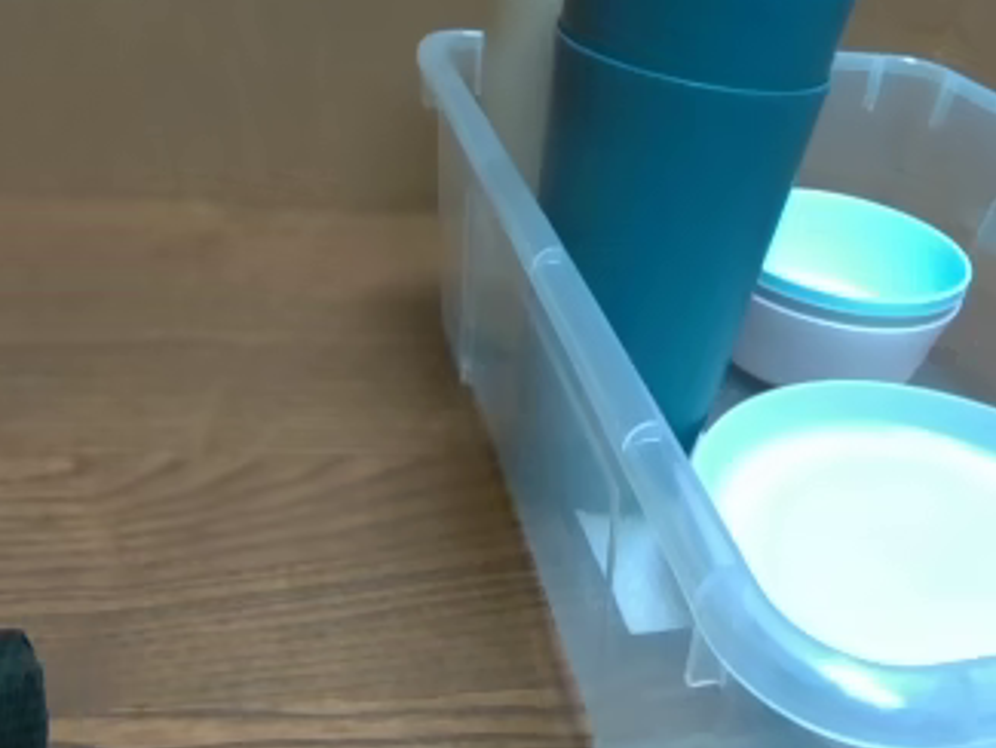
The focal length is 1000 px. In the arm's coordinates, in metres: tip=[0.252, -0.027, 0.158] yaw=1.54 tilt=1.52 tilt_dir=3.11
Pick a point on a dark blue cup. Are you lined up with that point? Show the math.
Dark blue cup: pixel (709, 4)
Going straight down, the gripper lands: below the image
Gap right in the image ≈ 0.042 m
Gap up in the image ≈ 0.213 m
Image right, in the arm's axes = (cos(yaw), sin(yaw)) = (cos(1.54), sin(1.54)) = (0.031, 1.000)
Image up, in the arm's axes = (-sin(yaw), cos(yaw)) = (-1.000, 0.031)
Move = gap right × image right + gap up × image up = 0.042 × (0.031, 1.000) + 0.213 × (-1.000, 0.031) = (-0.212, 0.049) m
New position = tip + move = (0.252, -0.027) + (-0.212, 0.049) = (0.040, 0.022) m
Length of the move = √((-0.212)² + 0.049²) = 0.218 m
Lined up (within 0.02 m)? 0.218 ≥ 0.02, so no
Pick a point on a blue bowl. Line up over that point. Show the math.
Blue bowl: pixel (859, 265)
Going straight down, the gripper lands: below the image
Gap right in the image ≈ 0.167 m
Gap up in the image ≈ 0.365 m
Image right, in the arm's axes = (cos(yaw), sin(yaw)) = (cos(1.54), sin(1.54)) = (0.031, 1.000)
Image up, in the arm's axes = (-sin(yaw), cos(yaw)) = (-1.000, 0.031)
Move = gap right × image right + gap up × image up = 0.167 × (0.031, 1.000) + 0.365 × (-1.000, 0.031) = (-0.360, 0.178) m
New position = tip + move = (0.252, -0.027) + (-0.360, 0.178) = (-0.108, 0.151) m
Length of the move = √((-0.360)² + 0.178²) = 0.402 m
Lined up before the move (within 0.02 m)? 0.402 ≥ 0.02, so no
